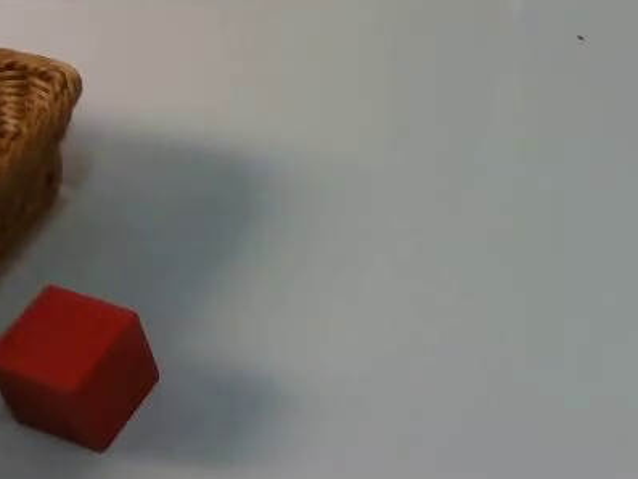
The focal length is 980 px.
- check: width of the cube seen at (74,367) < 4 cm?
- Nope
